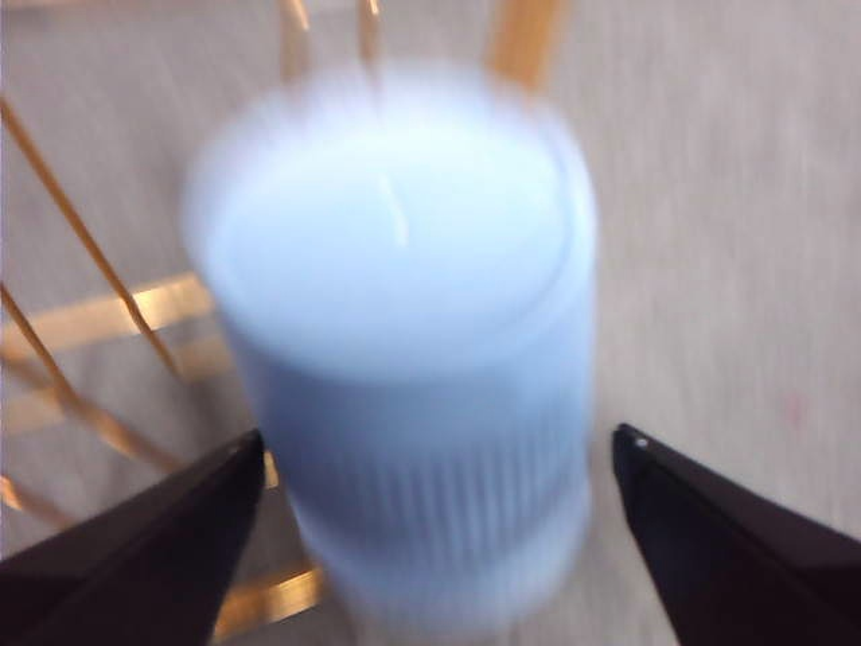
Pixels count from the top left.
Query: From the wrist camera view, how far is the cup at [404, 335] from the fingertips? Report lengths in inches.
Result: 2.0 in
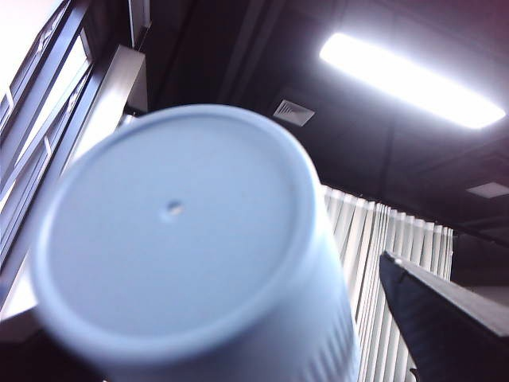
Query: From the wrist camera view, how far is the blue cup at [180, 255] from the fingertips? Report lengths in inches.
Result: 2.5 in
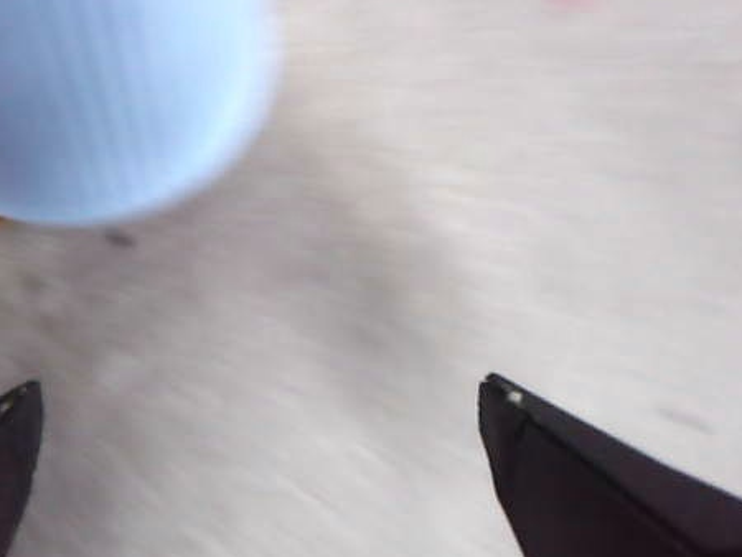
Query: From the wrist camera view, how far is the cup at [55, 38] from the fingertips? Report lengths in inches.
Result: 2.7 in
